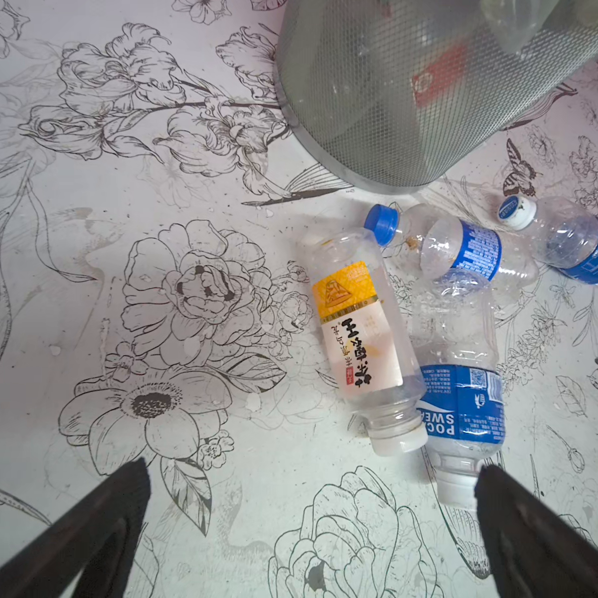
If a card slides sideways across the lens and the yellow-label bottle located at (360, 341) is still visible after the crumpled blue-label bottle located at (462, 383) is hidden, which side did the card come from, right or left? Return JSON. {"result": "right"}
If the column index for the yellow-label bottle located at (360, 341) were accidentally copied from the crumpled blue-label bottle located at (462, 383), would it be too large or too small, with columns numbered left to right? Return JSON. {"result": "too large"}
